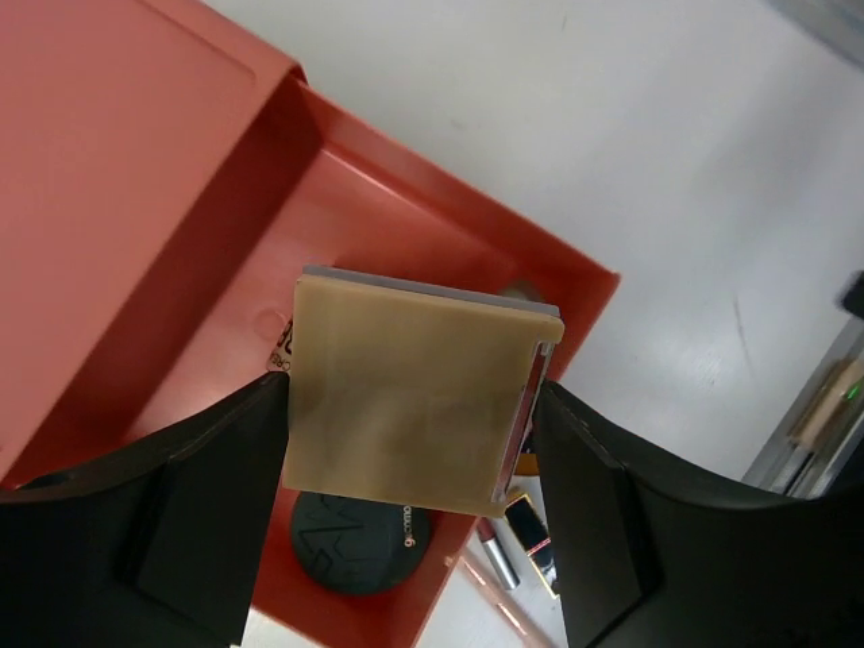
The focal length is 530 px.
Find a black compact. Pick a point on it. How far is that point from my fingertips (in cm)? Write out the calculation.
Where the fingertips would meet: pixel (410, 388), depth ≈ 14.9 cm
Black compact: pixel (358, 543), depth ≈ 23.5 cm
Ahead = object depth − fingertip depth = 23.5 − 14.9 = 8.6 cm
Right of the fingertips ≈ -2.7 cm
Down from the fingertips ≈ 7.9 cm
Straight-line distance = √(ahead² + right² + down²) = √(8.6² + (-2.7)² + 7.9²) = 12.0 cm
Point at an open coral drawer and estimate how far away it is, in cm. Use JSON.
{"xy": [204, 284], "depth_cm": 24.0}
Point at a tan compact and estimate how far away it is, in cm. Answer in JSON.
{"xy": [405, 354], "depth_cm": 13.7}
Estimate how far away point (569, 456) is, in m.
0.113
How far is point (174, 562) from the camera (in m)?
0.085
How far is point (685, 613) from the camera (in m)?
0.065
